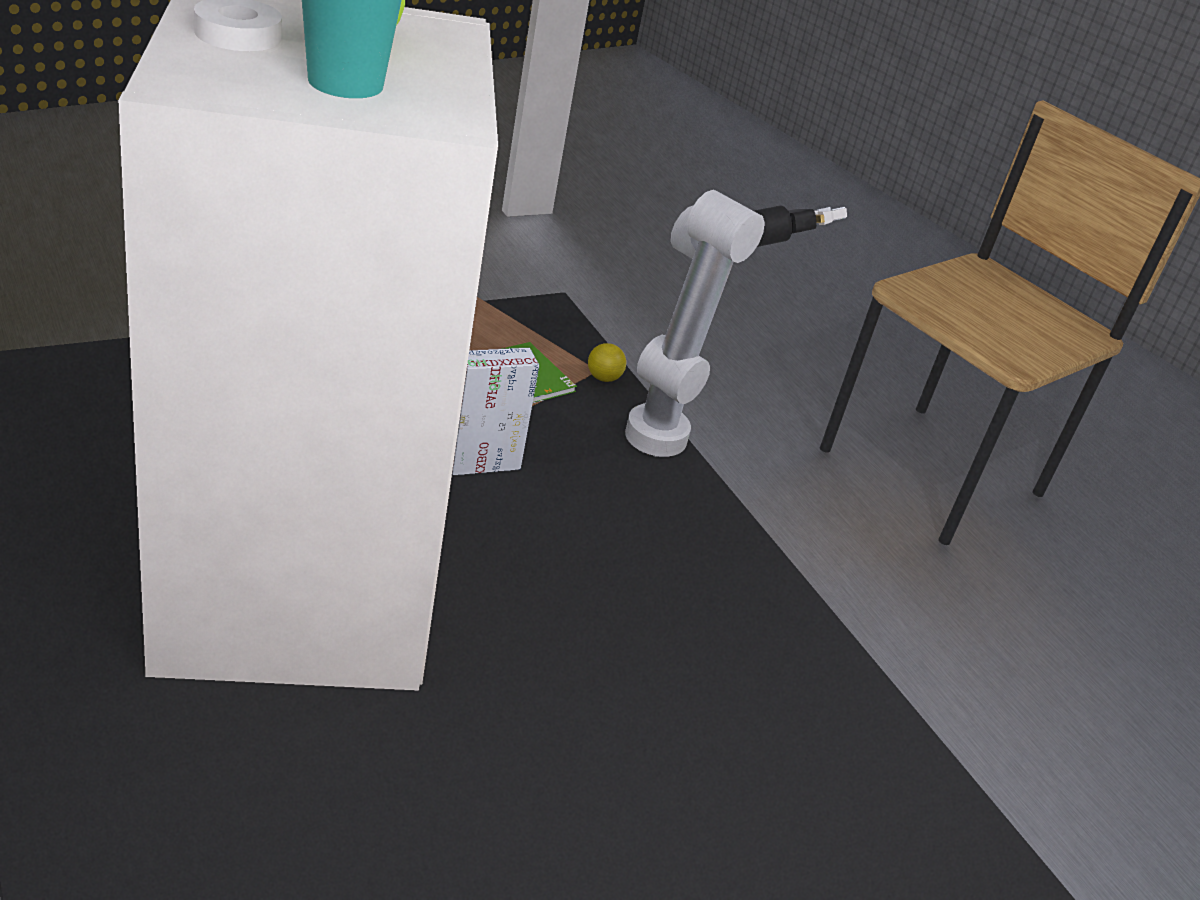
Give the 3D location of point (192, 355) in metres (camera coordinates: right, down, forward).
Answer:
(-0.344, -0.080, 1.080)

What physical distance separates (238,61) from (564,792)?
0.75 m

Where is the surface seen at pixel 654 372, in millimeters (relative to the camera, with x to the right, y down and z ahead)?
(73, -104, 1710)

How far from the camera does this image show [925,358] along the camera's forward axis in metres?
3.58

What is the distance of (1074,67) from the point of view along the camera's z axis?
3.81m

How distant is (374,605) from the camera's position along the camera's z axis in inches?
50.27

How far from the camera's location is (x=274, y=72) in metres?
1.03

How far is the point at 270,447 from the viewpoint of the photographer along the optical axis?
114.6 cm

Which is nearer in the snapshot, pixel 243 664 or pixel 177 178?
pixel 177 178

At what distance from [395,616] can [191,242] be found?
44.6 cm

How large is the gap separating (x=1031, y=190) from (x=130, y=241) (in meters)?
2.40

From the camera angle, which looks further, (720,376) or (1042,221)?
(720,376)

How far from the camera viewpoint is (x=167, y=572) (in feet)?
4.02

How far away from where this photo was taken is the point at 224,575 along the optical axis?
1.23 meters

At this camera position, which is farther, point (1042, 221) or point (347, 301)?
point (1042, 221)

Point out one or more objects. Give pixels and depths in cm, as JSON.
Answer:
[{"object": "box", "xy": [495, 410], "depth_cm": 161.3}, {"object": "ball", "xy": [607, 362], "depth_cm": 185.4}]

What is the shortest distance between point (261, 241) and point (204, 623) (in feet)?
1.44

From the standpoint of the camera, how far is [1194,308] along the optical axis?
372.3cm
